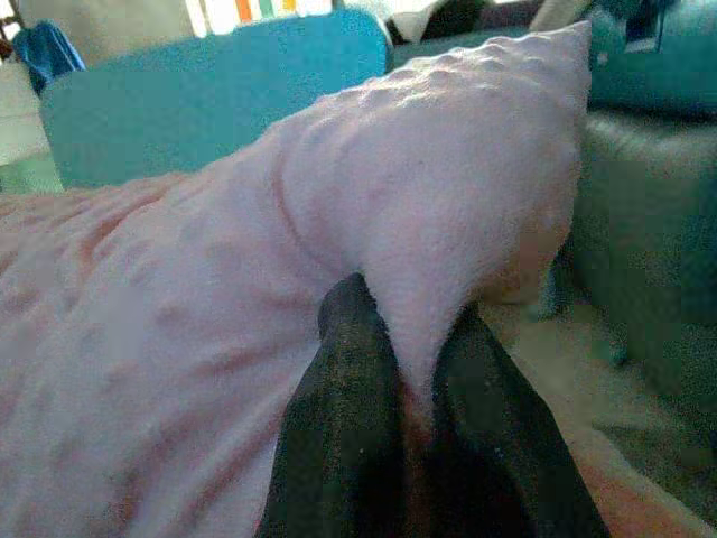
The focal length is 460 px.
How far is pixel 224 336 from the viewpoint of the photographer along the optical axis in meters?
0.10

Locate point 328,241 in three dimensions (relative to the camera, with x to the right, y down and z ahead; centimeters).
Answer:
(-0.7, -0.5, 10.0)

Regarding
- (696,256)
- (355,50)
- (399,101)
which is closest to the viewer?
(399,101)

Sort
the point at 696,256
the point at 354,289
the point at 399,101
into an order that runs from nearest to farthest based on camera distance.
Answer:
1. the point at 354,289
2. the point at 399,101
3. the point at 696,256

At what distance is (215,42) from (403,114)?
1.216 ft

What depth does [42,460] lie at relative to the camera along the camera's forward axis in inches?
3.75

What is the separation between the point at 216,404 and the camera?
0.300 ft

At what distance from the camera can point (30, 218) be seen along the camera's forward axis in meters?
0.21

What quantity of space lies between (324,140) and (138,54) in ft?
1.40

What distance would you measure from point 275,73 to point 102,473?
0.36 metres

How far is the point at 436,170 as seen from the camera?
0.273ft

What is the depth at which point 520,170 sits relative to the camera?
0.09m

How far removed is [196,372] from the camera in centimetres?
9.4

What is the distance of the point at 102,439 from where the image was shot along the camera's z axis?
91 millimetres

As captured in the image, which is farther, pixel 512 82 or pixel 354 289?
pixel 512 82

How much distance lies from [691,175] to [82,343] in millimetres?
569

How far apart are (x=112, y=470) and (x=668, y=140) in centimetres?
65.2

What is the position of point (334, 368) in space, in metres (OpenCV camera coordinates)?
(-0.004, 0.015, 0.064)

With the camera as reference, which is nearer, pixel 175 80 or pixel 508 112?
pixel 508 112

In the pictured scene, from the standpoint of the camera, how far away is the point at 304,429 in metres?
0.06

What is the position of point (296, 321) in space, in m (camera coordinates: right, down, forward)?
(-0.015, 0.013, 0.103)

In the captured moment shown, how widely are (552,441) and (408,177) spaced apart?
1.91 inches

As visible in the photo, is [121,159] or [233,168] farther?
[121,159]
